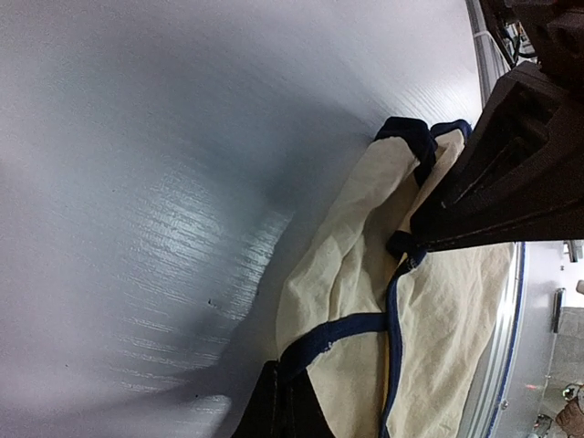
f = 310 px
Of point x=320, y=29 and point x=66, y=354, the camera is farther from point x=320, y=29.
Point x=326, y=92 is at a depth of 4.8 inches.
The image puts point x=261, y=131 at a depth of 4.1 inches.
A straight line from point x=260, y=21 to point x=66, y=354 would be 5.2 inches long.
